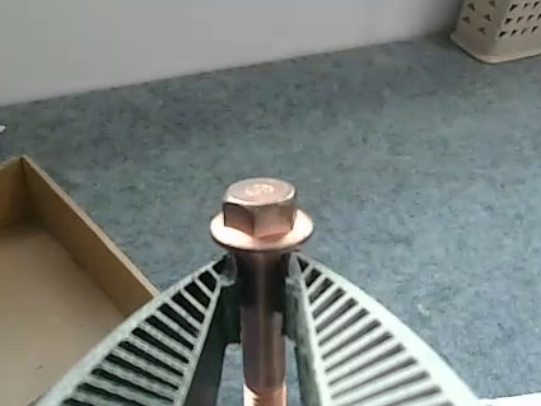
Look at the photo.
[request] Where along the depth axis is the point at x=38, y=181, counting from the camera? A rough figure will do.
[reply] Approx. 0.36 m
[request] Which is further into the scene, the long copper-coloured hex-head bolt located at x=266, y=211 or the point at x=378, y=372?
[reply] The long copper-coloured hex-head bolt located at x=266, y=211
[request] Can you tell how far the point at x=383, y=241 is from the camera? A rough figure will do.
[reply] Approx. 0.42 m
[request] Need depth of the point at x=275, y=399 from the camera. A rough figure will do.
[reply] Approx. 0.15 m
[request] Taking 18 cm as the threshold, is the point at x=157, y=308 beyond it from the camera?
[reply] Nope
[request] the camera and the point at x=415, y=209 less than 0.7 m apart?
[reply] Yep
